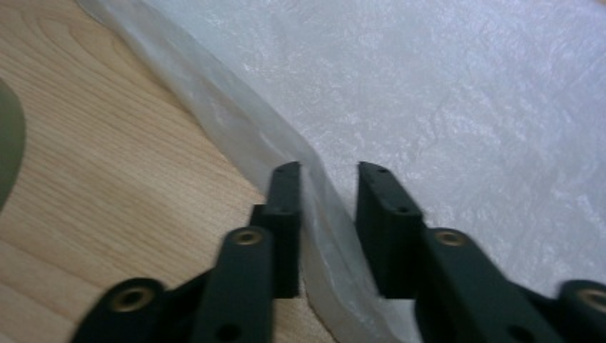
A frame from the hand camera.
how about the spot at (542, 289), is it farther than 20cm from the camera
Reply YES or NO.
NO
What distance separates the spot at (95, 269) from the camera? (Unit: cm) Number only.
10
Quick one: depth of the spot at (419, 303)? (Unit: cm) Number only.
7
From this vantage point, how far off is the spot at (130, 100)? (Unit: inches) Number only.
6
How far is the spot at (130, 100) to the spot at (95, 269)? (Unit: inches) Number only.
3
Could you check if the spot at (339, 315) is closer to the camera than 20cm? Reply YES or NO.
YES
